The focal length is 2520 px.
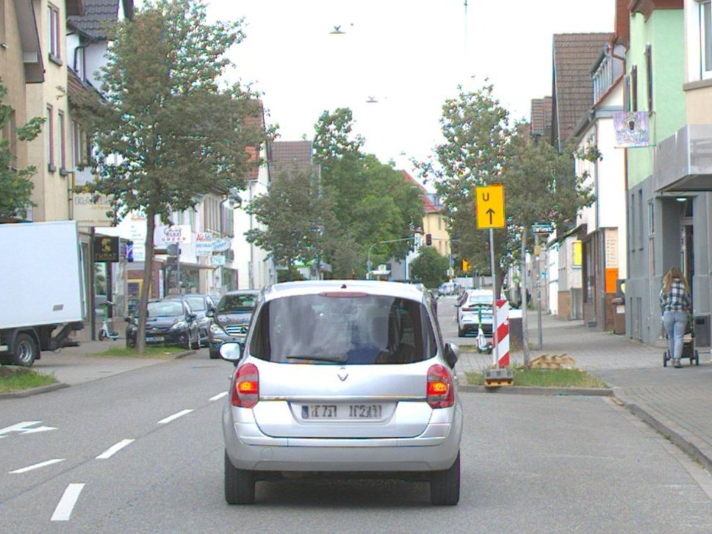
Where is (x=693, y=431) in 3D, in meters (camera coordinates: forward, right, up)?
(25.64, 3.46, -1.68)

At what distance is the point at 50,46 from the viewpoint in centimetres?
6645

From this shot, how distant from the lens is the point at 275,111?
204 ft

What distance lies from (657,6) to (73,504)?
43.7 m

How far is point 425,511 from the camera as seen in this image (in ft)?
56.4

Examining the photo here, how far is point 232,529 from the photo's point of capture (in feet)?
51.7

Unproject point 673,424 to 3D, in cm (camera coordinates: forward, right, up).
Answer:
(2809, 356, -175)

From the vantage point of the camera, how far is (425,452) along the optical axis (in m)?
16.7

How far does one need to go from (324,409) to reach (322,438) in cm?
22

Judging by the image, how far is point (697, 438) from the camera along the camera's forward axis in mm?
25100

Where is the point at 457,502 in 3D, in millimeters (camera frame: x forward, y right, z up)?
(17121, 691, -1597)

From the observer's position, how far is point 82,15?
73.2 meters

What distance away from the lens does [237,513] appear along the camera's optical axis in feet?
55.7

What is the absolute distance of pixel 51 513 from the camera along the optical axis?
17.0 meters
